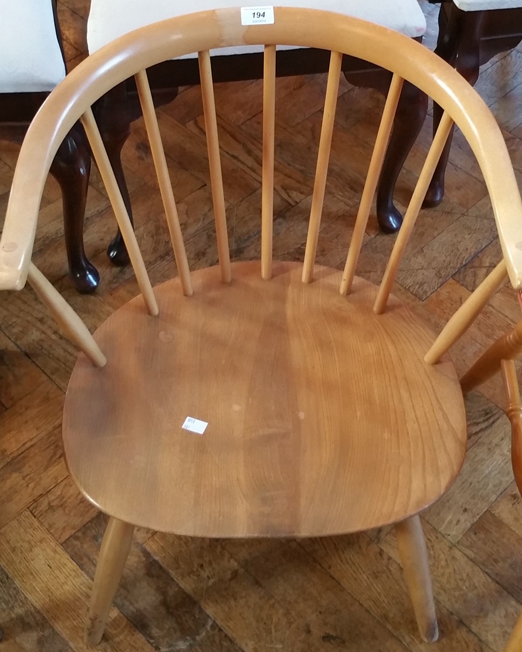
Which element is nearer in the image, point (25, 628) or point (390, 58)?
point (390, 58)

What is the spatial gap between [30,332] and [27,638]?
0.53m

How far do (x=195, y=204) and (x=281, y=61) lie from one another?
0.46m

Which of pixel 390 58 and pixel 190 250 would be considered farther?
pixel 190 250

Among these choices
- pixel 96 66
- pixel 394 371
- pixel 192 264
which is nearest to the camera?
pixel 96 66

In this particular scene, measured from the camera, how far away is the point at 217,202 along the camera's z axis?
789 millimetres

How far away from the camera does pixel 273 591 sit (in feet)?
3.34

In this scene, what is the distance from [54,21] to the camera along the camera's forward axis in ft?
3.34

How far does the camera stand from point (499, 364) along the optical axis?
0.95m

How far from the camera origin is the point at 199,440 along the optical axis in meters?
0.73

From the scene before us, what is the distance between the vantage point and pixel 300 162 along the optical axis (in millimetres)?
1464

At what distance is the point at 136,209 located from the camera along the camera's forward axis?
1392mm

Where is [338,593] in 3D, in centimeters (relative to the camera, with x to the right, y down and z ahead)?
(12, 41, 102)

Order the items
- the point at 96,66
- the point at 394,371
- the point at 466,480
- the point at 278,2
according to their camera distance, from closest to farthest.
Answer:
the point at 96,66 → the point at 394,371 → the point at 278,2 → the point at 466,480

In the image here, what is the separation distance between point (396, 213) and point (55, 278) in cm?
70

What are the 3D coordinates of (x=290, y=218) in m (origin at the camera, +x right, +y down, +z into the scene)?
(0.06, -0.23, 1.39)

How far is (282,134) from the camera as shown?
4.94ft

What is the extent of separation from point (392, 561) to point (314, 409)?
1.39 ft

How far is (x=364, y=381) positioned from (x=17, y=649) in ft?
2.16

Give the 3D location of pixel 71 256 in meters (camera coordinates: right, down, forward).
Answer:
(-0.35, -0.13, 1.23)

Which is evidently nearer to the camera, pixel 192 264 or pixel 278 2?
pixel 278 2

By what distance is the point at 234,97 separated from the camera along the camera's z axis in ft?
5.13

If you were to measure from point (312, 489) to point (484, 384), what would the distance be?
2.07 ft
